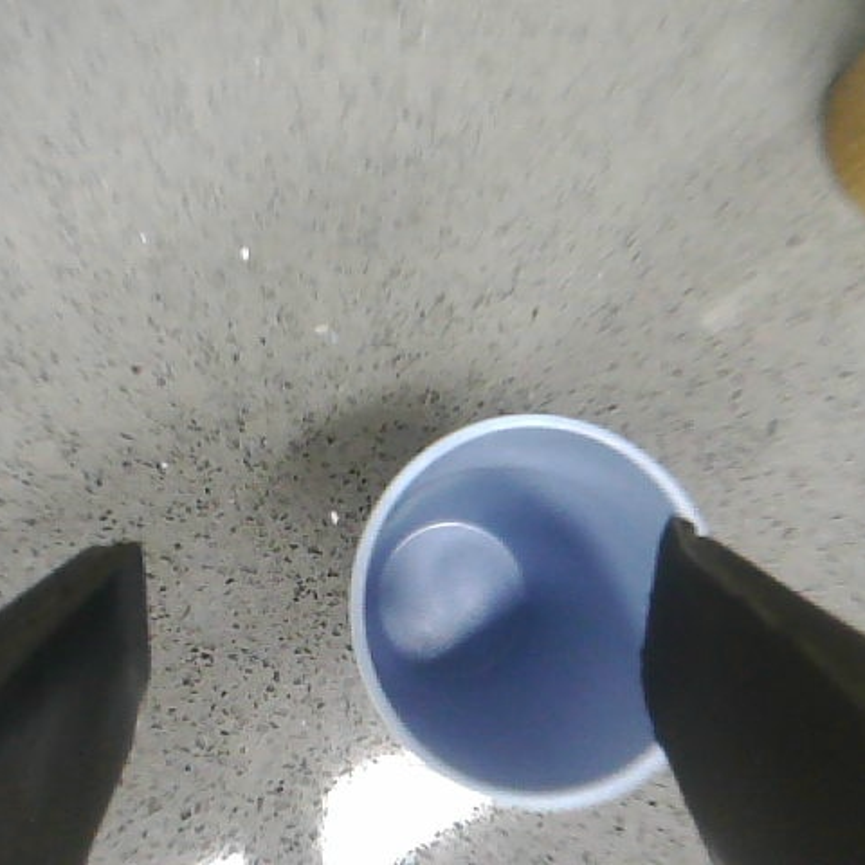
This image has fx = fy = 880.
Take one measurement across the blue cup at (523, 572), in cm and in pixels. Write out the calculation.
Real span ~ 7.7 cm
Edge pixels: (488, 794), (549, 417)
Span in the image = sqrt((549 - 488)**2 + (794 - 417)**2) = 382 px
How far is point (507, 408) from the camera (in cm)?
29.6
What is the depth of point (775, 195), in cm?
32.2
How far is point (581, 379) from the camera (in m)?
0.301
